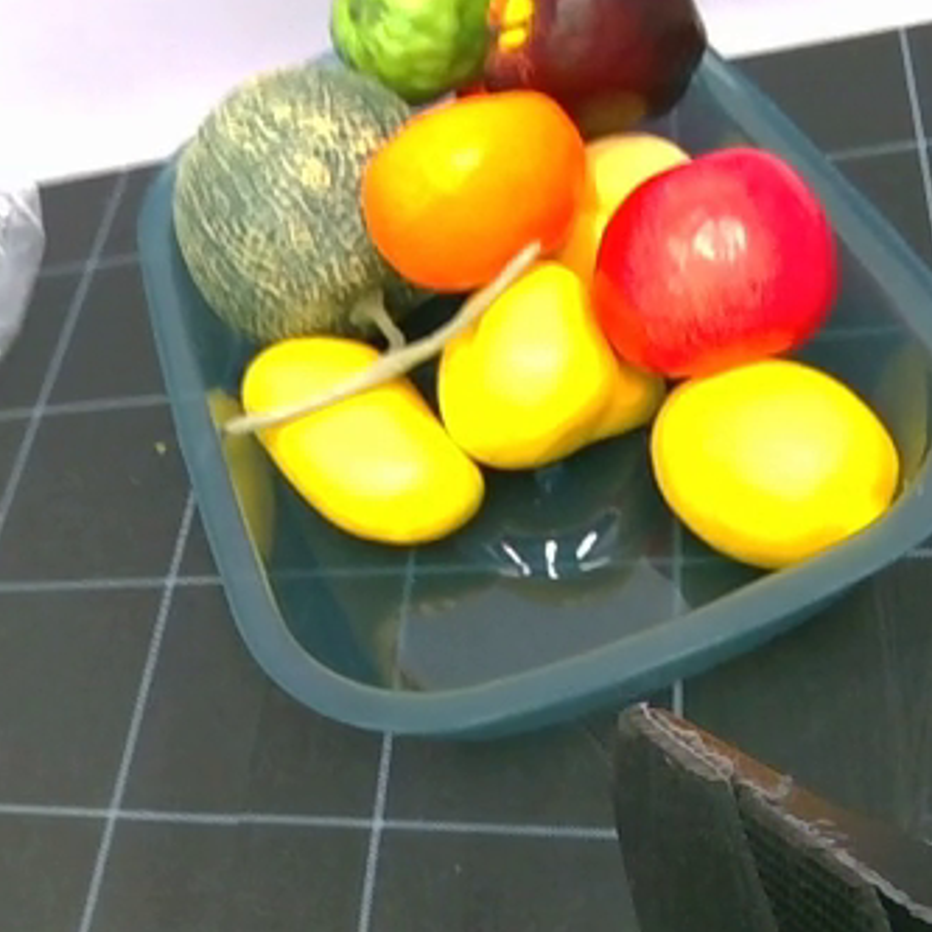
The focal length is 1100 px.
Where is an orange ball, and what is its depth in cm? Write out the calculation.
Position in the image: (482, 174)
Opposite edges: (370, 236), (581, 138)
Apparent span = sqrt((581 - 370)^2 + (236 - 138)^2) = 233 px
True span ≈ 8.2 cm
Depth = focal length * true span / apparent span = 1100 * 8.2 / 233 = 38.7 cm
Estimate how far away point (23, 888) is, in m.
0.427
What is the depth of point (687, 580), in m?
0.407
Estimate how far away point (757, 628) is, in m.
0.308
